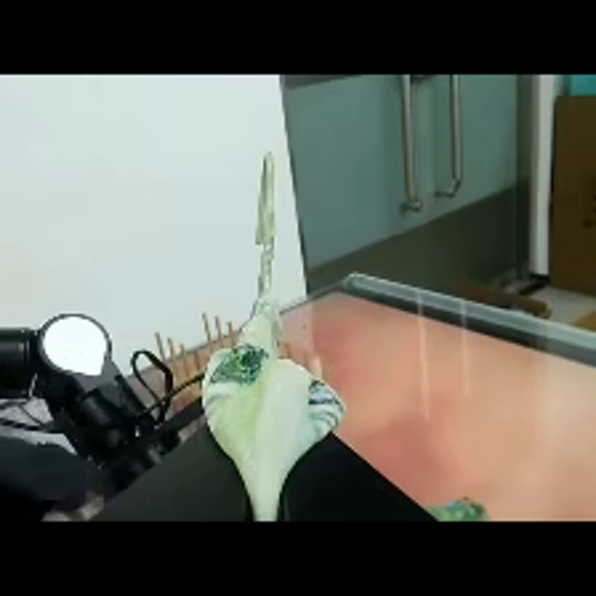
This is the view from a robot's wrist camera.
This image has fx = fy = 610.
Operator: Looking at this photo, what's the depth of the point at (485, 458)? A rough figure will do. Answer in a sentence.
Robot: Along the camera's viewing axis, the point at (485, 458) is 79 cm out.
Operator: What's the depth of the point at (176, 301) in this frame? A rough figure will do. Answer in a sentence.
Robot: The distance from the camera to the point at (176, 301) is 134 cm.
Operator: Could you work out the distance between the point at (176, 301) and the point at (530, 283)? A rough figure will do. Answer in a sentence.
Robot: The segment joining the point at (176, 301) and the point at (530, 283) has a length of 207 cm.
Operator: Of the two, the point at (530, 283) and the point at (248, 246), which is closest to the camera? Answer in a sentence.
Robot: Between the point at (530, 283) and the point at (248, 246), the one more in the foreground is the point at (248, 246).
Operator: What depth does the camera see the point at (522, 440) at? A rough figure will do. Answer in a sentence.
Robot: The point at (522, 440) appears at a camera distance of 81 cm.
